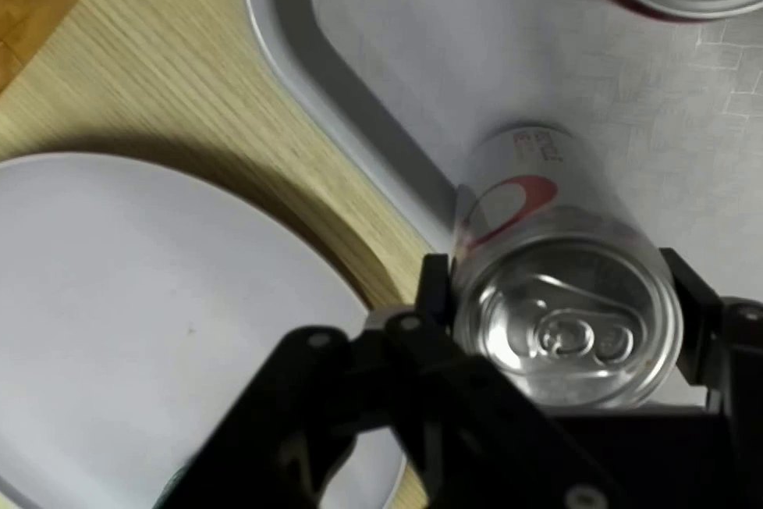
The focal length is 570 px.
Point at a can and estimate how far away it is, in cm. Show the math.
Pixel: (568, 311)
Edges: (453, 266), (666, 266)
Size in the image = 666 - 453 = 213 px
True size ≈ 5.2 cm
Distance from the camera = focal length * true size / size in the image = 570 * 5.2 / 213 = 13.9 cm
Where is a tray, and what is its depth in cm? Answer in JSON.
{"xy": [755, 115], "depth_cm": 21.3}
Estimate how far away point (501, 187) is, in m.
0.168
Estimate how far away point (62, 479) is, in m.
0.332
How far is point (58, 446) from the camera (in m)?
0.324
